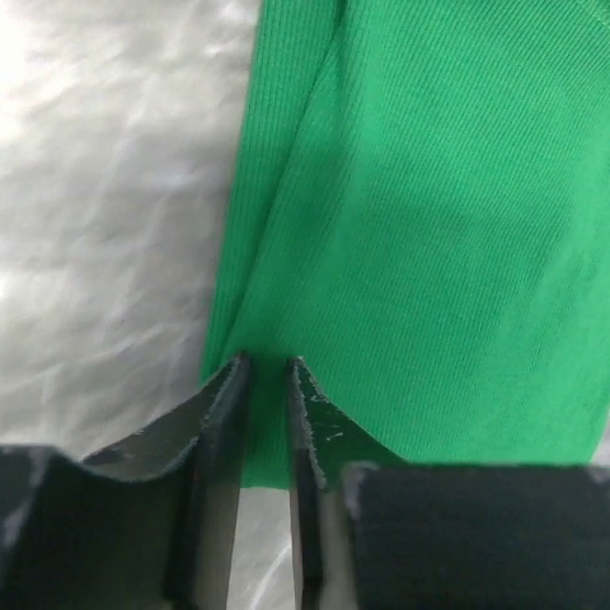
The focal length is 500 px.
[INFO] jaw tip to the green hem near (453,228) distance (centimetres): 8.0
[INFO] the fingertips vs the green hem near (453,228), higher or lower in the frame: lower
